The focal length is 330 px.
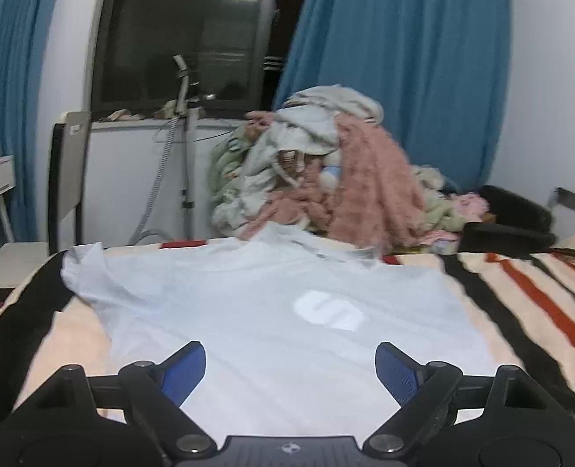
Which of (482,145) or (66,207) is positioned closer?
(66,207)

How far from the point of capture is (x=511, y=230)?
3.964 ft

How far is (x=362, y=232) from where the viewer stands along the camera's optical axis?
1.113 meters

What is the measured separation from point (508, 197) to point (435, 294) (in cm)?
152.4

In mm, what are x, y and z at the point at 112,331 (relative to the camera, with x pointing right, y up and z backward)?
(-230, -122, -375)

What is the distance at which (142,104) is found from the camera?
1.534 metres

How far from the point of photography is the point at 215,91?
162.0cm

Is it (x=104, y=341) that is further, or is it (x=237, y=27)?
(x=237, y=27)

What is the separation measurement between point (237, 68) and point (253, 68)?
0.090m

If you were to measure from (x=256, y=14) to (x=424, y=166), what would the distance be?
1241 mm

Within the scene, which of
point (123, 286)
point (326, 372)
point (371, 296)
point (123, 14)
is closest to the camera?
point (326, 372)

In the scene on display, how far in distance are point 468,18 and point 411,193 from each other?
4.522 feet

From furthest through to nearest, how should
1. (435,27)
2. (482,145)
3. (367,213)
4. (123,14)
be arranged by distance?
(482,145), (435,27), (123,14), (367,213)

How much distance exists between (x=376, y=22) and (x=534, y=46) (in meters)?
1.070

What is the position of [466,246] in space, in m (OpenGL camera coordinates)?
(0.738, -0.039, -1.226)

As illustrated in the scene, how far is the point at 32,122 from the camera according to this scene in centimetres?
126.4

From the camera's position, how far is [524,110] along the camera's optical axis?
1.583 meters

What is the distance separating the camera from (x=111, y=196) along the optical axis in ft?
5.023

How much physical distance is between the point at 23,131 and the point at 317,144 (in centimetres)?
148.1

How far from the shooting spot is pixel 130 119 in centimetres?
149.3

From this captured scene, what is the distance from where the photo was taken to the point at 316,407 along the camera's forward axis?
0.309 m

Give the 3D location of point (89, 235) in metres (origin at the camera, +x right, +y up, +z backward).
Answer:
(-1.064, 0.016, -1.559)

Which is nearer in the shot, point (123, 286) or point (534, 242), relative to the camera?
point (123, 286)
